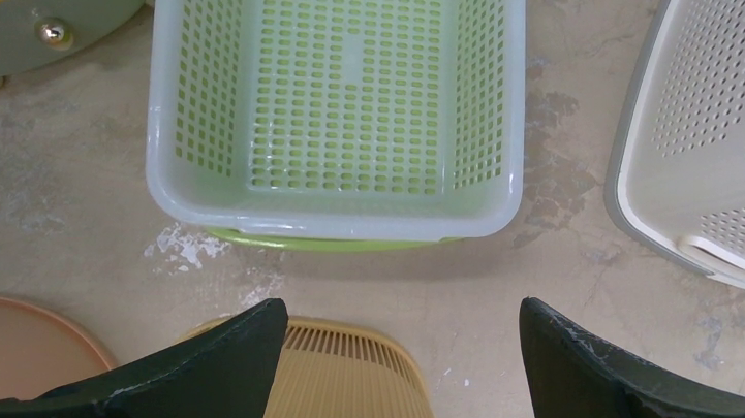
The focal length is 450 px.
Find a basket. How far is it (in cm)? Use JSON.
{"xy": [337, 87], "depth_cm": 43.2}
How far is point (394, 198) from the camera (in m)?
0.43
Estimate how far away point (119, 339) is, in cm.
37.9
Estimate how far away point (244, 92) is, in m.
0.41
